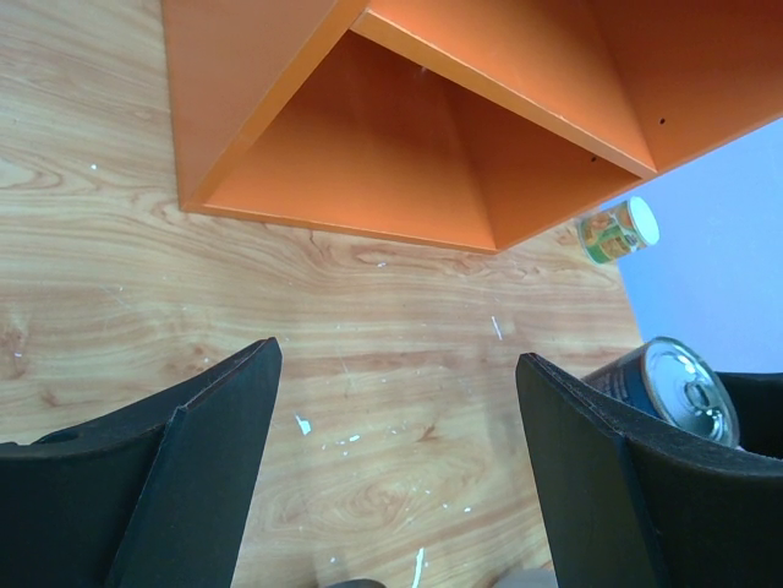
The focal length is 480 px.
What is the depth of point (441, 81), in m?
0.571
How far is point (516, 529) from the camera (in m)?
0.424
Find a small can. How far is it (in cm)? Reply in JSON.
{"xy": [620, 229], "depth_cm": 67.7}
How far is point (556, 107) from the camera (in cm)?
29.5
